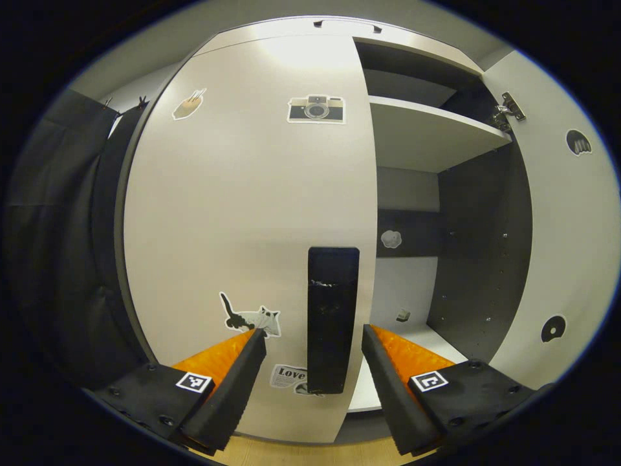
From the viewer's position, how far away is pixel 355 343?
0.516ft

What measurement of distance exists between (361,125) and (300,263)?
14.5 cm

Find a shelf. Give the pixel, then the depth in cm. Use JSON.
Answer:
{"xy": [428, 133], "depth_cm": 24.8}

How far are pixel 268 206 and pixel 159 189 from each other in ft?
0.406

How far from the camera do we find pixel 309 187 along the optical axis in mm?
159

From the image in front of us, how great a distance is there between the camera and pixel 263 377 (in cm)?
16.6

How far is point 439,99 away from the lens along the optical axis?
1.040 feet

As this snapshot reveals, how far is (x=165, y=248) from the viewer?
0.544 ft

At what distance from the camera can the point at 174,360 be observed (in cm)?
17.0

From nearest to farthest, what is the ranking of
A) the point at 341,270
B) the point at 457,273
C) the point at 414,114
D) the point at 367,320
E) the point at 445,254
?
the point at 341,270, the point at 367,320, the point at 414,114, the point at 457,273, the point at 445,254

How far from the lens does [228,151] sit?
6.39 inches

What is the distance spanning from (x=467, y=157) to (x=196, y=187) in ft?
1.499

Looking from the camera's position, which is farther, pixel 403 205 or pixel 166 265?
pixel 403 205

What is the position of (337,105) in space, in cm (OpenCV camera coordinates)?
(2.5, -13.5, 15.7)

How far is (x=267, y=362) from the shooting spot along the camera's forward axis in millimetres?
165

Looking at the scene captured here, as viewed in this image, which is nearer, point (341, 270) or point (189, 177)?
point (341, 270)

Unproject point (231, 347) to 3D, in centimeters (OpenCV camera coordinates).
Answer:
(-5.1, 8.3, 10.7)

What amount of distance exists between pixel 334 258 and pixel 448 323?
441mm
